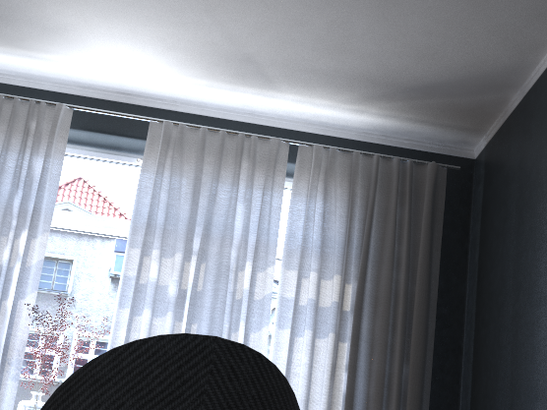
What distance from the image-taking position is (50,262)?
17.6 feet

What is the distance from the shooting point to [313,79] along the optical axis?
199 inches

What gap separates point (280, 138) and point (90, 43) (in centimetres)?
127

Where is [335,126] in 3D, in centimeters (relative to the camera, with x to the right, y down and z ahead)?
(40, -50, 557)

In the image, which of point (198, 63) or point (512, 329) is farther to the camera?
point (198, 63)

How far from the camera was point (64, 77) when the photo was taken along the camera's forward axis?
5445 mm

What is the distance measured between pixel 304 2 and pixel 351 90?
874 mm

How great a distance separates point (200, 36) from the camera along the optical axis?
4801mm

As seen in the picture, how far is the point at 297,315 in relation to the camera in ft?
16.2

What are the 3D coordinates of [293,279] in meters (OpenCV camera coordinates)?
(0.12, 0.43, 5.05)

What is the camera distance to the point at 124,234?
544 cm

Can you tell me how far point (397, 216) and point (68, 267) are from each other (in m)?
2.01

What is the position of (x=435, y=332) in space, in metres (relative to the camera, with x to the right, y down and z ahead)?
(0.98, 0.77, 5.20)

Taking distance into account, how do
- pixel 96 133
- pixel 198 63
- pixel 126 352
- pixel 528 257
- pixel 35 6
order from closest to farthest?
pixel 126 352 → pixel 528 257 → pixel 35 6 → pixel 198 63 → pixel 96 133

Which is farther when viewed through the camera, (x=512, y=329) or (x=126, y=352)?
(x=512, y=329)

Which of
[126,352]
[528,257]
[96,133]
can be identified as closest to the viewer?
[126,352]

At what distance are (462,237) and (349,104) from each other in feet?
3.59

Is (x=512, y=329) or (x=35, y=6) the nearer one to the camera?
(x=512, y=329)

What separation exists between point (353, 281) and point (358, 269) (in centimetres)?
8

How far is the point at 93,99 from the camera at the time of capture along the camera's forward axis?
553 centimetres

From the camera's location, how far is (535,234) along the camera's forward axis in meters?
4.25

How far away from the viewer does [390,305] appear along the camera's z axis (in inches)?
197

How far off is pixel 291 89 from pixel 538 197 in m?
1.64
